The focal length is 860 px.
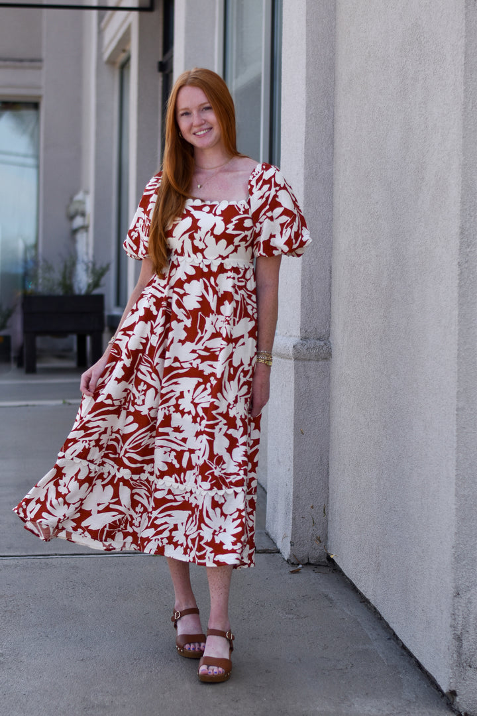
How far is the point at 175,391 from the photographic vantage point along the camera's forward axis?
2.46 metres

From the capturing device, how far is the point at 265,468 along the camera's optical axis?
4520 millimetres

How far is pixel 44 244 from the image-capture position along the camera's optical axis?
505 inches

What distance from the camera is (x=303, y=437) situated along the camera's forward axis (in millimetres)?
3297

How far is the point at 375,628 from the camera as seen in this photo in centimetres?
278

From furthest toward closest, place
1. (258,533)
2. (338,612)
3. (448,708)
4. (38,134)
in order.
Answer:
(38,134)
(258,533)
(338,612)
(448,708)

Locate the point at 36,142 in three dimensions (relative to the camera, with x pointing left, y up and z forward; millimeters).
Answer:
(3053, 3254, 13086)

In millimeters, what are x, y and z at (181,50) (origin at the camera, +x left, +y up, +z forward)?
(395, 2114, 5953)

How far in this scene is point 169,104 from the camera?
254cm

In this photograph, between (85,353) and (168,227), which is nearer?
(168,227)

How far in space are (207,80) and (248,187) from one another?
322 mm

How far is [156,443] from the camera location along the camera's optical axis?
247cm

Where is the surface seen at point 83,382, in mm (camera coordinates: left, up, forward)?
(456, -73, 2539)

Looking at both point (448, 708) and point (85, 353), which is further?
point (85, 353)

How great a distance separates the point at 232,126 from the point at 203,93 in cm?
13

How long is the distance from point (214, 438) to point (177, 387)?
186mm

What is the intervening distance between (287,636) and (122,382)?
3.15 ft

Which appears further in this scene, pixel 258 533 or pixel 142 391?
pixel 258 533

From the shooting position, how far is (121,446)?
2527 millimetres

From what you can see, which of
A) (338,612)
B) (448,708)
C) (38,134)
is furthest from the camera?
(38,134)

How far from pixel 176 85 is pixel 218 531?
4.20ft

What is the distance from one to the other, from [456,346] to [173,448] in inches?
33.2

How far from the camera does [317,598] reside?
3020 mm
